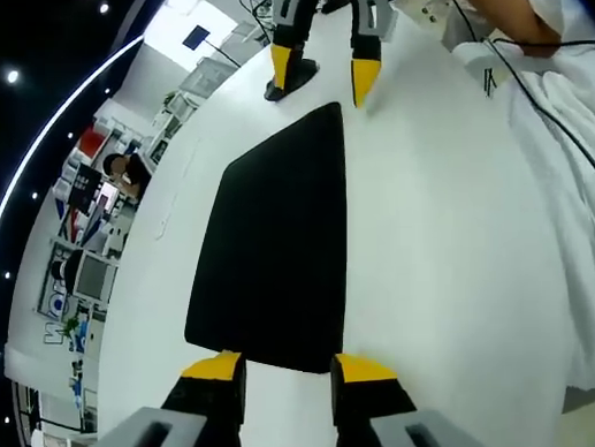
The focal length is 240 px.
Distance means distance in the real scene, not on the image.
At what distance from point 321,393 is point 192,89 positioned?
1918mm

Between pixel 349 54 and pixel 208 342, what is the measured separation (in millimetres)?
400

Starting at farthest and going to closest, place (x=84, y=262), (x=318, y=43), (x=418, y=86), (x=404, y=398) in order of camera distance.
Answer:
(x=84, y=262), (x=318, y=43), (x=418, y=86), (x=404, y=398)

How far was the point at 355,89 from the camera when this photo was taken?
176mm

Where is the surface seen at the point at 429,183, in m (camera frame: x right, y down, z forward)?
(0.083, -0.026, 0.136)

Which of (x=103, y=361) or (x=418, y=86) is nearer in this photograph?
(x=418, y=86)

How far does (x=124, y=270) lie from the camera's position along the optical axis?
0.656 m

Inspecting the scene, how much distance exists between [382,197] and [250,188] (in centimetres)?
16.5

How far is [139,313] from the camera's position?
38.3 cm

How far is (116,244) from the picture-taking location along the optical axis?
2.019m

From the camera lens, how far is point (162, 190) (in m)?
0.649

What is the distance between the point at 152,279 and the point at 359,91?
0.451 metres

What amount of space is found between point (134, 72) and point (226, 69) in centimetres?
444.4

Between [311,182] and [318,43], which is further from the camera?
[318,43]

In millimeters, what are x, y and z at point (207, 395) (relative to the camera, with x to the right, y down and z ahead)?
(-31, 59, 64)

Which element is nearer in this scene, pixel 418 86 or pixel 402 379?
pixel 402 379

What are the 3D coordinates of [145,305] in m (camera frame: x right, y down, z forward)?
(-0.287, 0.152, 0.374)

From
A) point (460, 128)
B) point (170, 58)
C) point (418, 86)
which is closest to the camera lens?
point (460, 128)

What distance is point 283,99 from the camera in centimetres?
33.8

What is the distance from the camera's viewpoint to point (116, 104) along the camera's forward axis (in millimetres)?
4061

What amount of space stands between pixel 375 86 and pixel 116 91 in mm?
6619

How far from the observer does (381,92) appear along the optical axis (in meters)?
0.202

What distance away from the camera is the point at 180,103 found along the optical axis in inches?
125.27
